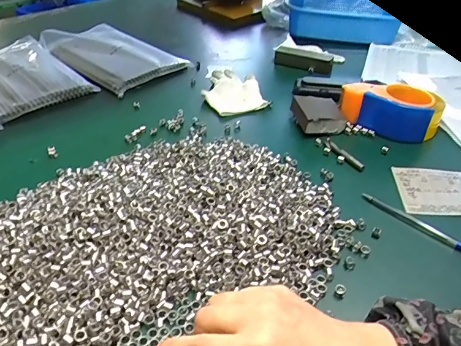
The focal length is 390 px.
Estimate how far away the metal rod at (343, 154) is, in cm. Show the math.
Opposite edges: (325, 140), (363, 170)
Real span ≈ 6.9 cm
Apparent span = √((363 - 325)² + (170 - 140)²) = 48 px
Depth = focal length × real span / apparent span = 390 × 6.9 / 48 = 56.1 cm
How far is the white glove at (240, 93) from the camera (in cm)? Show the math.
Opposite edges: (206, 101), (270, 102)
Real span ≈ 11.8 cm
Apparent span = √((270 - 206)² + (102 - 101)²) = 64 px
Depth = focal length × real span / apparent span = 390 × 11.8 / 64 = 71.9 cm
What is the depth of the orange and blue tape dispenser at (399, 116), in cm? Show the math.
Opposite edges: (341, 94), (439, 123)
Real span ≈ 15.6 cm
Apparent span = √((439 - 341)² + (123 - 94)²) = 102 px
Depth = focal length × real span / apparent span = 390 × 15.6 / 102 = 59.6 cm
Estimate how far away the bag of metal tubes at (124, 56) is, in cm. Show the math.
Opposite edges: (40, 36), (191, 64)
Real span ≈ 33.4 cm
Apparent span = √((191 - 40)² + (64 - 36)²) = 154 px
Depth = focal length × real span / apparent span = 390 × 33.4 / 154 = 84.6 cm
